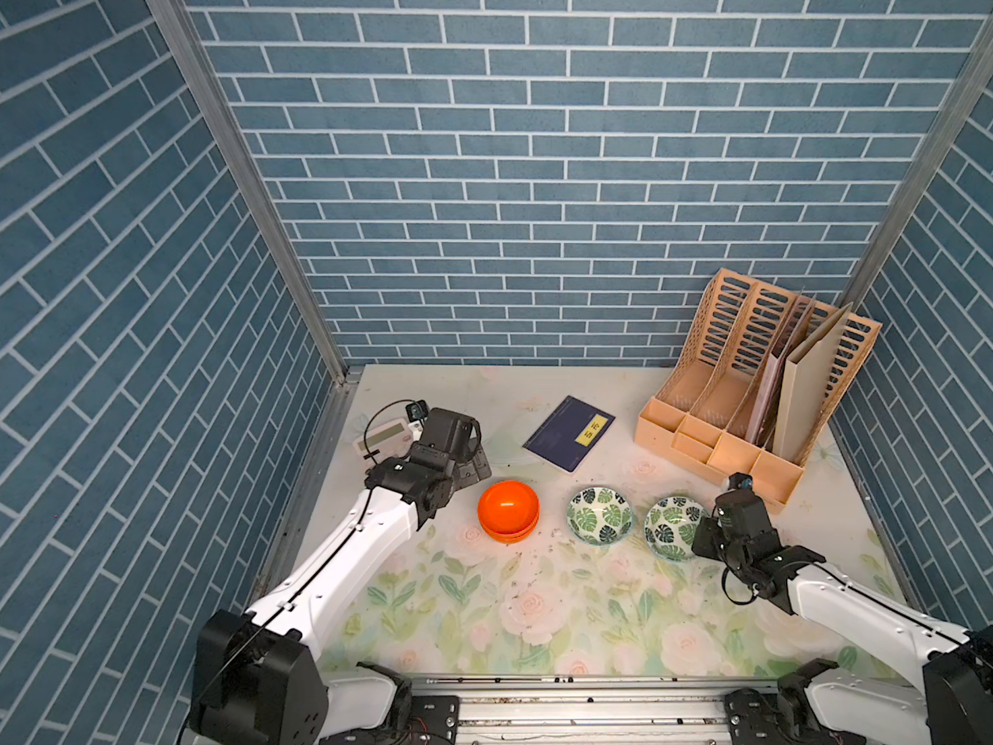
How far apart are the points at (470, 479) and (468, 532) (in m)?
0.237
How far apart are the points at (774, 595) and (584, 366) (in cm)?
76.3
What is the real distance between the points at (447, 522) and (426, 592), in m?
0.135
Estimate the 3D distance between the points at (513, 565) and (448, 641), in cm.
16.7
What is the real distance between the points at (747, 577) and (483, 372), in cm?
78.5
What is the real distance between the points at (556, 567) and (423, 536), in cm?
26.4
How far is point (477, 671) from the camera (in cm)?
80.3
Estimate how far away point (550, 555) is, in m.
0.932
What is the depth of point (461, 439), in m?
0.657
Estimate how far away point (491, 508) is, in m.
0.906
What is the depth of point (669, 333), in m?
1.195
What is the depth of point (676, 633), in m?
0.842
